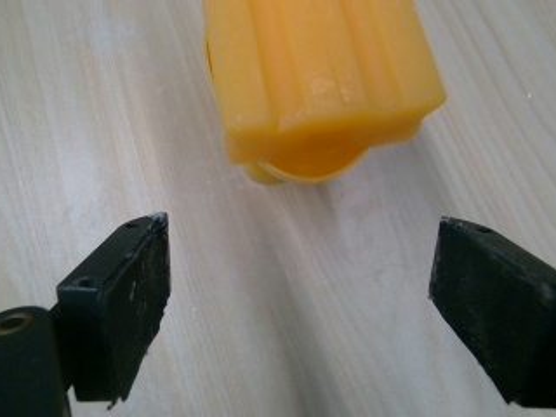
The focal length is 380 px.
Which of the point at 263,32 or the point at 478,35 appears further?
the point at 478,35

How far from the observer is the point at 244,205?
0.641 ft

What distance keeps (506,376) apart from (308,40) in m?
0.104

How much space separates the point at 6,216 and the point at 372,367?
0.195 m

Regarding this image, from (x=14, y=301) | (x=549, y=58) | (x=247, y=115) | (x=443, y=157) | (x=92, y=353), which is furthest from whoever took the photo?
(x=549, y=58)

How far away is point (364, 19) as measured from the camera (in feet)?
0.411

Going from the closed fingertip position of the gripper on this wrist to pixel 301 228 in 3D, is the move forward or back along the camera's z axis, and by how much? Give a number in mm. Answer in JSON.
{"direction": "forward", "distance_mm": 82}

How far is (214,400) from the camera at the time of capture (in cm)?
17.0

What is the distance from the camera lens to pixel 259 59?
118 millimetres

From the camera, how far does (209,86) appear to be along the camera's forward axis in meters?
0.213

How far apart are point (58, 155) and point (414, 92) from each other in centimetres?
17.6

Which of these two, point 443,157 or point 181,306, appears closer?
point 181,306

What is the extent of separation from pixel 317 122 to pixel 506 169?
149 mm

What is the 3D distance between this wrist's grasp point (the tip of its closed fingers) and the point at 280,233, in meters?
0.081

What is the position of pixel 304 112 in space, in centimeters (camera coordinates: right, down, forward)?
(0.8, -2.9, 11.5)

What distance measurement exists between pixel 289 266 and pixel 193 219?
5.4 cm

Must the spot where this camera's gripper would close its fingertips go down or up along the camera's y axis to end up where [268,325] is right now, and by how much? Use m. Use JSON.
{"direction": "down", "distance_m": 0.050}

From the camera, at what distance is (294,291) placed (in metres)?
0.186

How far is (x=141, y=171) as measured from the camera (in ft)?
0.642

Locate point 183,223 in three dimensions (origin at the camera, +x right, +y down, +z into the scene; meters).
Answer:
(-0.048, 0.007, 0.190)

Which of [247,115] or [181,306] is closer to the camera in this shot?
[247,115]

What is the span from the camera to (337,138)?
0.127 m

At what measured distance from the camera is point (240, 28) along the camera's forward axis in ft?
0.393

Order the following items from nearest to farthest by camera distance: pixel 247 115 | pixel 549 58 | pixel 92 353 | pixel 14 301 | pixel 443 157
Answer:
pixel 92 353 < pixel 247 115 < pixel 14 301 < pixel 443 157 < pixel 549 58

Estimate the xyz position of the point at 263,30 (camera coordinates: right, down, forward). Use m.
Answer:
(-0.005, -0.057, 0.121)

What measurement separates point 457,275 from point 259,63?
0.269 ft

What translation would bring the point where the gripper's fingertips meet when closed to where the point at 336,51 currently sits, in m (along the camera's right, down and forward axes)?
(0.014, -0.056, 0.008)
